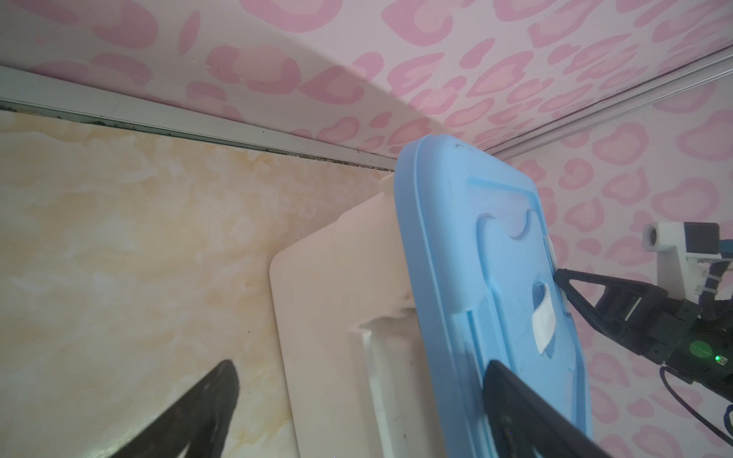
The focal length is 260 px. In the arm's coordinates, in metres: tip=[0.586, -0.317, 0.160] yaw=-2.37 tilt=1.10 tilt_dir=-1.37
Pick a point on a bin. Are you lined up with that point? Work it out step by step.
Bin: pixel (418, 291)
Going straight down, the gripper lands at: (207, 360)
Error right in the picture ≈ 0.011 m
Error up in the picture ≈ 0.027 m
Picture right, in the arm's axes = (cos(yaw), sin(yaw)) = (cos(-2.37), sin(-2.37)) = (-0.717, -0.697)
Picture up, in the arm's axes = (-sin(yaw), cos(yaw)) = (0.697, -0.717)
Move = error right × picture right + error up × picture up = 0.011 × (-0.717, -0.697) + 0.027 × (0.697, -0.717) = (0.011, -0.027) m
Goal = tip + move = (0.586, -0.317) + (0.011, -0.027) = (0.597, -0.344) m
Length of the move = √(0.011² + (-0.027)²) = 0.029 m
Lined up (within 0.02 m)? 0.029 ≥ 0.02, so no
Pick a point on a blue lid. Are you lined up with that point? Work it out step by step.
Blue lid: pixel (474, 266)
Going straight down, the gripper lands at: (207, 360)
Error right in the picture ≈ 0.030 m
Error up in the picture ≈ 0.036 m
Picture right, in the arm's axes = (cos(yaw), sin(yaw)) = (cos(-2.37), sin(-2.37)) = (-0.717, -0.697)
Picture up, in the arm's axes = (-sin(yaw), cos(yaw)) = (0.697, -0.717)
Move = error right × picture right + error up × picture up = 0.030 × (-0.717, -0.697) + 0.036 × (0.697, -0.717) = (0.004, -0.047) m
Goal = tip + move = (0.586, -0.317) + (0.004, -0.047) = (0.590, -0.364) m
Length of the move = √(0.004² + (-0.047)²) = 0.047 m
Lined up (within 0.02 m)? 0.047 ≥ 0.02, so no
